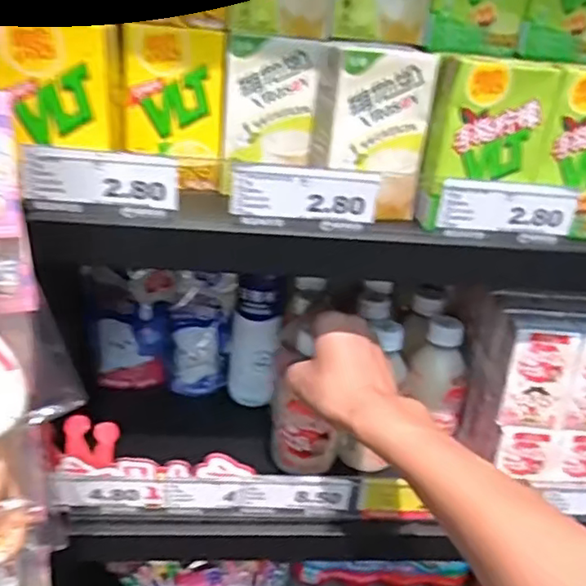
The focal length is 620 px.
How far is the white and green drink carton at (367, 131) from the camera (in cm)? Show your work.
Opposite edges: (406, 46), (376, 220)
Physical span ≈ 11.7 cm
Span in the image = √((406 − 376)² + (220 − 46)²) = 177 px
Depth = focal length × physical span / span in the image = 620 × 11.7 / 177 = 41.0 cm
